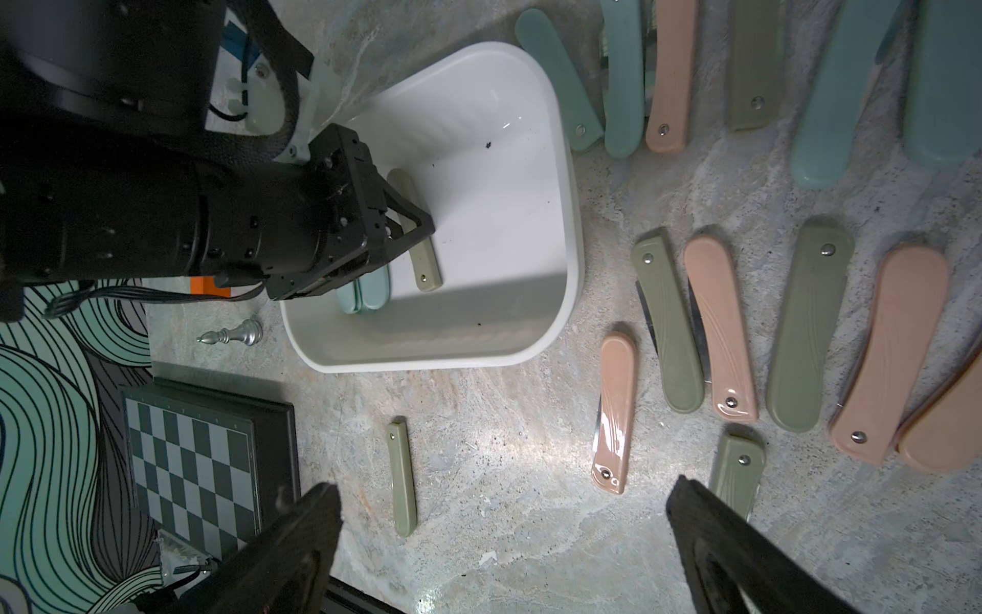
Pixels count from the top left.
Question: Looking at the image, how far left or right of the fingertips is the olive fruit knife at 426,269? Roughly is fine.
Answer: left 6 centimetres

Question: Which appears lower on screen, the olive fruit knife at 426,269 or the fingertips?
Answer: the fingertips

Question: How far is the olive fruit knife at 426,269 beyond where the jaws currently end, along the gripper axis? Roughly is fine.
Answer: ~20 centimetres

